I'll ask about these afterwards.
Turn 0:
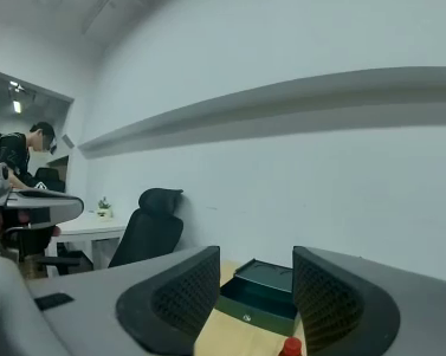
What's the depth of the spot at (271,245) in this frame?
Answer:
Around 72.6 centimetres.
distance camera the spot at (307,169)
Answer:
It's 66.1 centimetres away.
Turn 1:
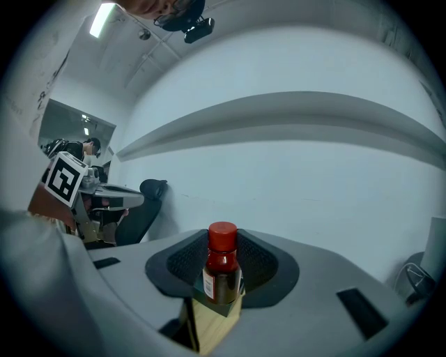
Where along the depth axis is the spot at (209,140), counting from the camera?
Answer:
Estimated at 68.2 centimetres.
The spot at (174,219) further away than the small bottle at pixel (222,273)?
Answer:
Yes
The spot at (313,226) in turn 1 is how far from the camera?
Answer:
Estimated at 34.8 centimetres.
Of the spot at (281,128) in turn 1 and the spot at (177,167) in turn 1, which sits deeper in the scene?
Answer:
Farther: the spot at (177,167) in turn 1
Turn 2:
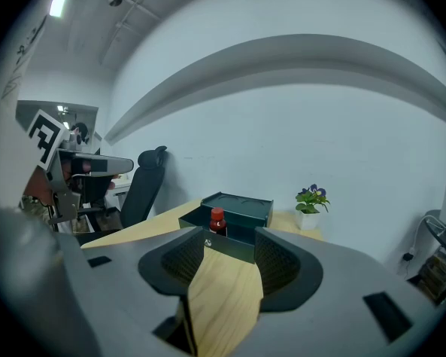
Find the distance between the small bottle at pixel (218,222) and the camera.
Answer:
Approximately 27.7 centimetres.
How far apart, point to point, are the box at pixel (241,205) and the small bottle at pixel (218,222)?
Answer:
Around 15.1 centimetres, point to point.
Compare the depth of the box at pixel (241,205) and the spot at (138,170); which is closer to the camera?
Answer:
Pretty sure it's the box at pixel (241,205).
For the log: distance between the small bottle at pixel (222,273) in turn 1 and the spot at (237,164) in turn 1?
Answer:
50.7 centimetres
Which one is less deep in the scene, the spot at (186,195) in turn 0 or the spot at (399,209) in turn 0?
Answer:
That would be the spot at (399,209) in turn 0.
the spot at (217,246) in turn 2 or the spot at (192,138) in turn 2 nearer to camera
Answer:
That would be the spot at (217,246) in turn 2.
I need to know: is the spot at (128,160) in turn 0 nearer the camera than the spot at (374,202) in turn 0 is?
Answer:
No
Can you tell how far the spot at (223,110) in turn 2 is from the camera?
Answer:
Its depth is about 55.5 centimetres.
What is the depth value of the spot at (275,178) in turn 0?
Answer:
It's roughly 74.0 centimetres from the lens.
